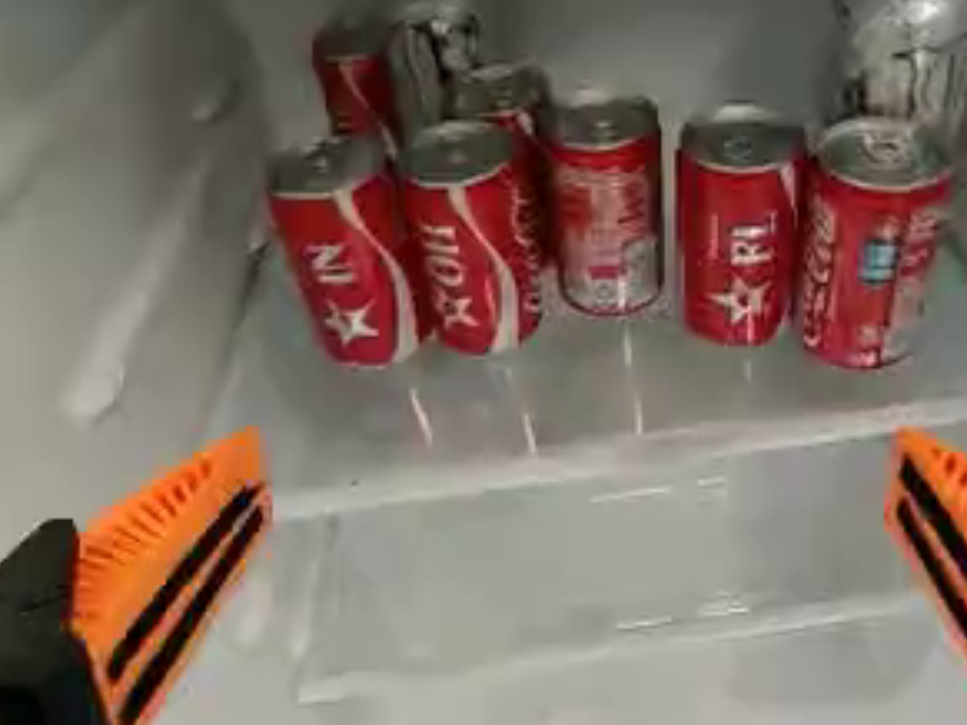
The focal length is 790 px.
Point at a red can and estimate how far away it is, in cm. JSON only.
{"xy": [882, 174], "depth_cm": 31.4}
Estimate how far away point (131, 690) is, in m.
0.13
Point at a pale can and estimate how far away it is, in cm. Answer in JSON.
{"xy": [327, 191], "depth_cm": 33.4}
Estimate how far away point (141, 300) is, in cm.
32.8
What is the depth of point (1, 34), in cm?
26.3
